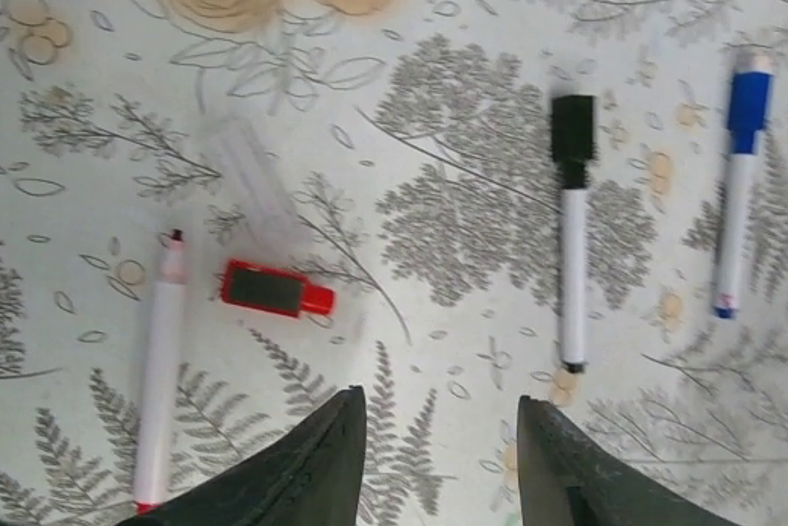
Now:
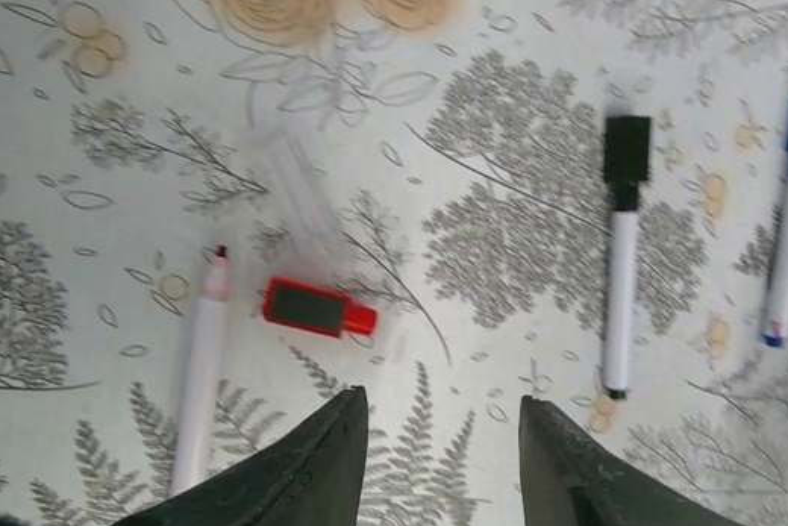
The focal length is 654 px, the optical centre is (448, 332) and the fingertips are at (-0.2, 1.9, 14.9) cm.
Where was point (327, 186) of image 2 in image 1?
[279, 169]
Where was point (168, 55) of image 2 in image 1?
[116, 42]
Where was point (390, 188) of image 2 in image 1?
[342, 171]
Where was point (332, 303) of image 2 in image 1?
[290, 284]
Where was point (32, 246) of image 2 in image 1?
out of view
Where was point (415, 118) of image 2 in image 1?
[365, 102]
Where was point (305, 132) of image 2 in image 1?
[256, 117]
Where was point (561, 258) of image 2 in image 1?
[514, 236]
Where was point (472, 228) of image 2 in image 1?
[425, 208]
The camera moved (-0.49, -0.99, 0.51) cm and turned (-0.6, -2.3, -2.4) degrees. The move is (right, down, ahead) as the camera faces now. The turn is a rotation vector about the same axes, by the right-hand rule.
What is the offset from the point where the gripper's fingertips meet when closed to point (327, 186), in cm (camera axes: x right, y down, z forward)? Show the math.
Match in image 1: (279, 169)
Lens distortion: small
Corrected for the turn = (279, 169) rotated by (0.6, 2.3, 2.4) degrees = (313, 157)
Parallax in y = 157 - 186 = -29 px
Pixels from centre = 157 - 332 = -175 px
Depth = (focal length * move down - pixels from centre * move ahead) / parallax = (654 * (-0.99) - (-175) * 0.51) / (-29) = (-647.46 - (-89.25)) / (-29) = -558.21 / (-29) = 19.2 cm
Right of the camera = (x - centre x) * depth / focal length = (327 - 448) * 19.2 / 654 = -3.6 cm
Down from the camera = (y - centre y) * depth / focal length = (186 - 332) * 19.2 / 654 = -4.3 cm
Offset = (right, down, depth) - fingertips = (-3.6, -4.3, 19.2) - (-0.2, 1.9, 14.9) = (-3.4, -6.2, 4.3) cm
Would the fingertips close on that exact spot? no
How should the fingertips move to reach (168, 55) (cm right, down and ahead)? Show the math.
Match in image 1: (116, 42)
Lens distortion: small
Corrected for the turn = (116, 42) rotated by (0.6, 2.3, 2.4) degrees = (159, 26)
Parallax in y = 26 - 55 = -29 px
Pixels from centre = 26 - 332 = -306 px
Depth = (focal length * move down - pixels from centre * move ahead) / parallax = (654 * (-0.99) - (-306) * 0.51) / (-29) = (-647.46 - (-156.06)) / (-29) = -491.4 / (-29) = 16.9 cm
Right of the camera ≈ -7.3 cm
Down from the camera ≈ -7.3 cm
Offset = (right, down, depth) - fingertips = (-7.3, -7.3, 16.9) - (-0.2, 1.9, 14.9) = (-7.1, -9.2, 2.0) cm
Would the fingertips close on that exact spot? no
